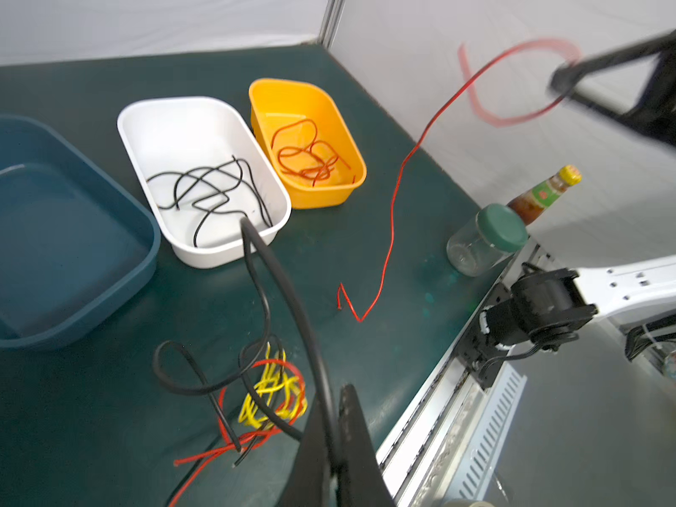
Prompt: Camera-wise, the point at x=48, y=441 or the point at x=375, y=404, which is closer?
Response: The point at x=48, y=441.

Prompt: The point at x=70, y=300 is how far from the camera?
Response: It's roughly 0.298 m from the lens.

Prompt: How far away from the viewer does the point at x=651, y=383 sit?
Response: The camera is 0.600 m from the point at x=651, y=383.

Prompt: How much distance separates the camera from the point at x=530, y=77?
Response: That's 0.555 m.

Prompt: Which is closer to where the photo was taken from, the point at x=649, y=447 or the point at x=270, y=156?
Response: The point at x=270, y=156 is closest.

